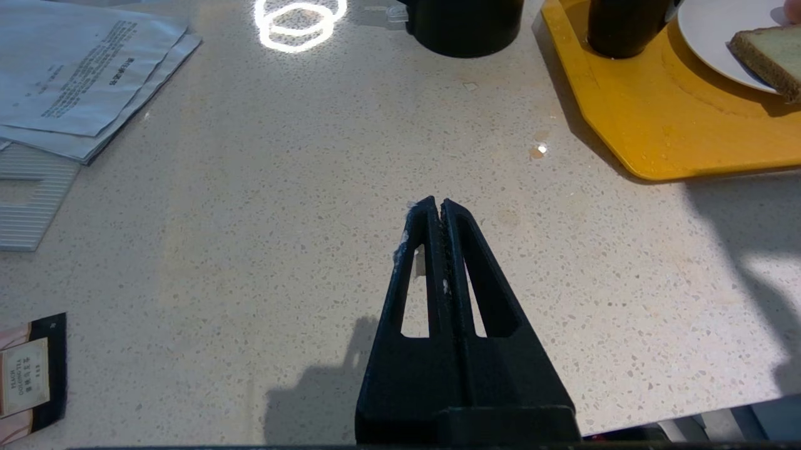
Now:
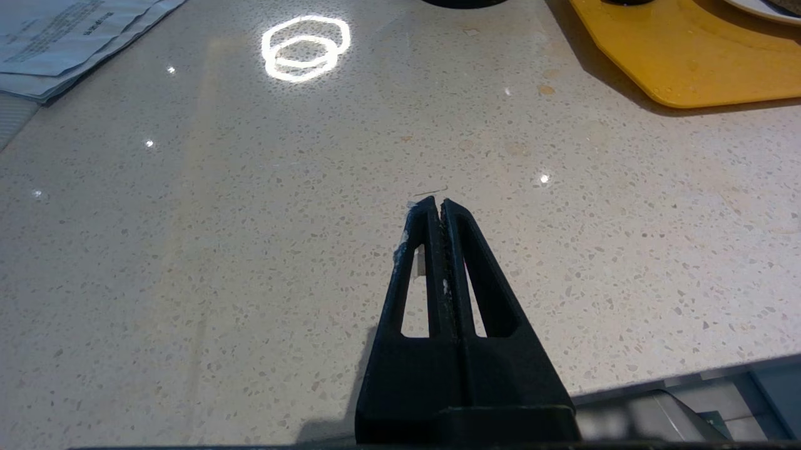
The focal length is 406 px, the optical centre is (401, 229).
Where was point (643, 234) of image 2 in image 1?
[609, 303]
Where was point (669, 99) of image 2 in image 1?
[643, 171]
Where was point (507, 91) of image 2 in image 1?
[501, 155]
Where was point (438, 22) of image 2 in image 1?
[440, 74]
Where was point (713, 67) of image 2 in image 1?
[685, 132]
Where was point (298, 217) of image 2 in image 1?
[322, 284]
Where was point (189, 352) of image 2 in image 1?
[242, 407]
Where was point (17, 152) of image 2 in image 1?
[70, 214]
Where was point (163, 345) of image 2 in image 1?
[220, 400]
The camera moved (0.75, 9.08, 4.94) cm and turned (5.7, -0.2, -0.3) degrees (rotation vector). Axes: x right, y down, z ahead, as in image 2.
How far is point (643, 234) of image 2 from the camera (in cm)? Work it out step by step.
Same point in image 1: (609, 303)
Lens distortion: small
Without the rotation = (609, 303) rotated by (-5.7, 0.2, 0.3) degrees = (615, 347)
Shift in y = 347 - 234 = 113 px
Pixels from centre = 347 - 229 = 118 px
Depth = (focal length × move down - pixels from centre × move ahead) / shift = (406 × 9.08 - 118 × 4.94) / 113 = (3686.48 - 582.92) / 113 = 3103.56 / 113 = 27.5 cm
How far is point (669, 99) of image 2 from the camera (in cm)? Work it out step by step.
Same point in image 1: (643, 171)
Lens distortion: small
Without the rotation = (643, 171) rotated by (-5.7, 0.2, 0.3) degrees = (643, 213)
Shift in y = 213 - 99 = 114 px
Pixels from centre = 213 - 229 = -16 px
Depth = (focal length × move down - pixels from centre × move ahead) / shift = (406 × 9.08 - (-16) × 4.94) / 114 = (3686.48 - (-79.04)) / 114 = 3765.52 / 114 = 33.0 cm
